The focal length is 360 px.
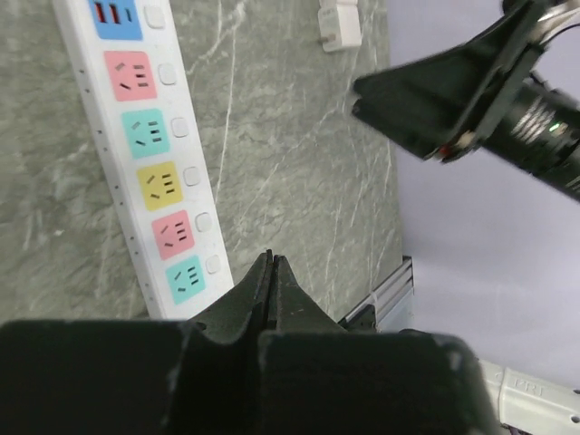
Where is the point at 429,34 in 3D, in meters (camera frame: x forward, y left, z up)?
(0.616, -0.246, 0.324)

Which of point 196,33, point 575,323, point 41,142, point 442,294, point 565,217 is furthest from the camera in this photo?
point 442,294

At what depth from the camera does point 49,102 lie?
0.248 metres

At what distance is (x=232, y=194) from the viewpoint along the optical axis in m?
0.380

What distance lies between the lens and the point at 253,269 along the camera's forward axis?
12.4 centimetres

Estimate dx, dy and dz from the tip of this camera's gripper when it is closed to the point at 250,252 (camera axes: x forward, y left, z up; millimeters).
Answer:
(256, 38, -19)

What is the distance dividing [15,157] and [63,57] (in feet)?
0.262

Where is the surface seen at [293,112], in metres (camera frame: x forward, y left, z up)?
(0.448, -0.006, 0.135)

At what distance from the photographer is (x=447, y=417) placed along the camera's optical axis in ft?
0.094

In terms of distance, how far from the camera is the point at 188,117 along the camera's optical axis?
30.0 centimetres

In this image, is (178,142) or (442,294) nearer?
(178,142)

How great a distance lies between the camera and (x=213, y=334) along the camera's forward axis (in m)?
0.070

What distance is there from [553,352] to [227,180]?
0.680 metres

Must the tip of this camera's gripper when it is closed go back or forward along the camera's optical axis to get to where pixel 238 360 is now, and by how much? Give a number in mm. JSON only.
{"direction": "back", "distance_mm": 101}

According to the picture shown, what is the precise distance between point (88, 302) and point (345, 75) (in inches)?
17.89

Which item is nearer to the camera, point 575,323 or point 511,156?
point 511,156

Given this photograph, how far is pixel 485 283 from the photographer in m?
0.686

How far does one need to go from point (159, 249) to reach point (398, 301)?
57.2 cm

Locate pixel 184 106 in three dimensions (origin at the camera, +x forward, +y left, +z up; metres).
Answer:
(0.296, 0.087, 0.095)

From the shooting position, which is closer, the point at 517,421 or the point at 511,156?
the point at 511,156

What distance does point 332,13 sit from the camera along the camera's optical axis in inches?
18.24

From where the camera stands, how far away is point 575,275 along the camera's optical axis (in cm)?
58.8

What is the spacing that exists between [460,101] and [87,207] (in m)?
0.286

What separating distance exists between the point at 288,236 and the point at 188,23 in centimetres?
25.9

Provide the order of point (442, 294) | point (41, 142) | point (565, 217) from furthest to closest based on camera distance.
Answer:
point (442, 294) → point (565, 217) → point (41, 142)

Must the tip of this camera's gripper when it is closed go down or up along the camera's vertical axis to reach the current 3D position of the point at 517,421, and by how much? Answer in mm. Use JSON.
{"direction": "down", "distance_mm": 205}

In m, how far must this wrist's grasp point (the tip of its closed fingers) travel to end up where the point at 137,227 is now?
0.166
